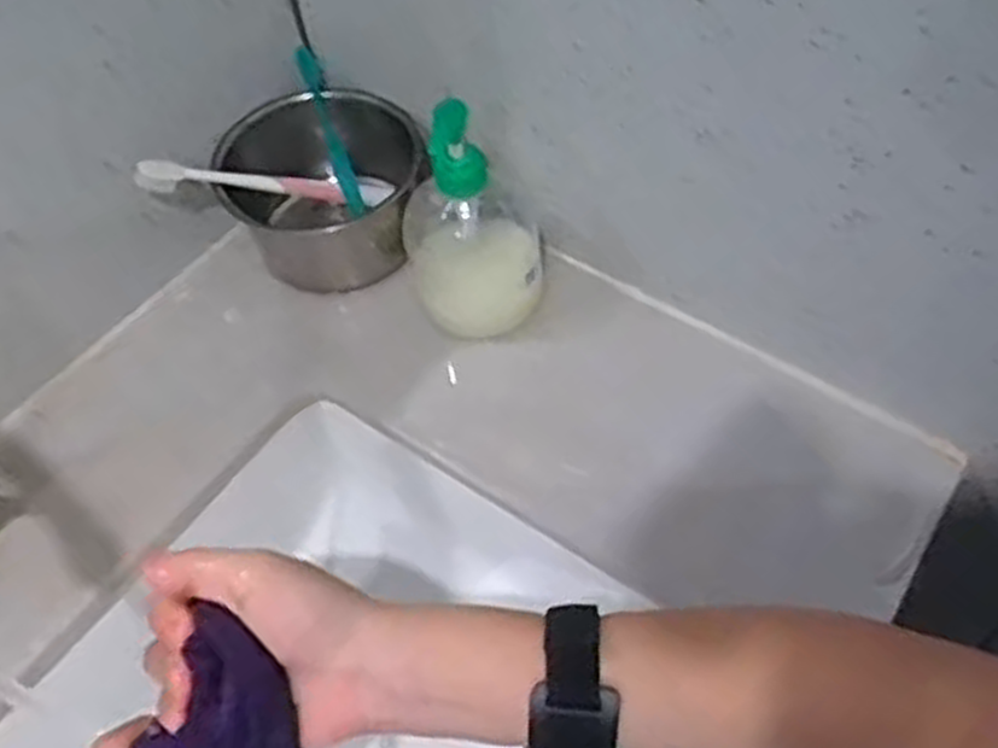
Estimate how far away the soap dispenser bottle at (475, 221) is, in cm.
62.1
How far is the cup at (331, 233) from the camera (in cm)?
68.5
